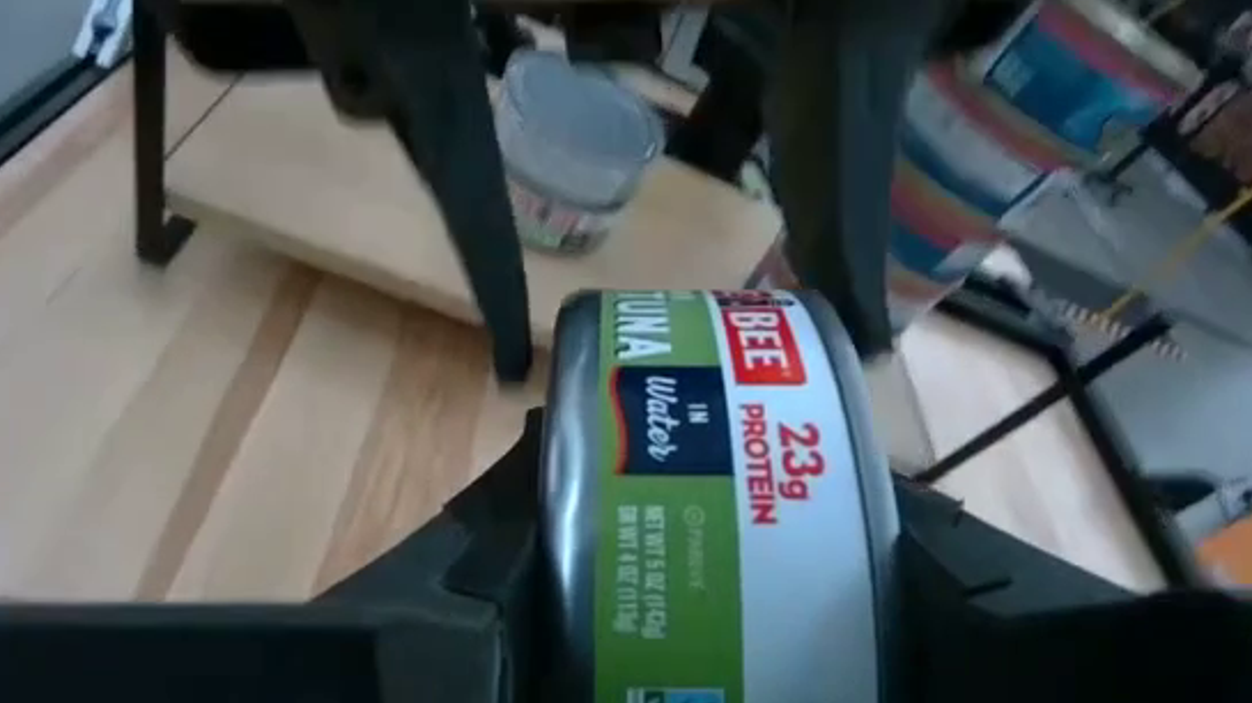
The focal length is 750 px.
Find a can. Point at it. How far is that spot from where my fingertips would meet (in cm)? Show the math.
Where the fingertips would meet: at (680, 454), depth ≈ 10.9 cm
Can: at (717, 488), depth ≈ 7.4 cm
Ahead = object depth - fingertip depth = 7.4 - 10.9 = -3.5 cm
Right of the fingertips ≈ 0.0 cm
Down from the fingertips ≈ -0.2 cm
Distance = √(ahead² + right² + down²) = √((-3.5)² + 0.0² + (-0.2)²) = 3.5 cm
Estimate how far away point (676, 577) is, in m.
0.070
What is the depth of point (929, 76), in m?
0.315
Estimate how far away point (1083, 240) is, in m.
3.983
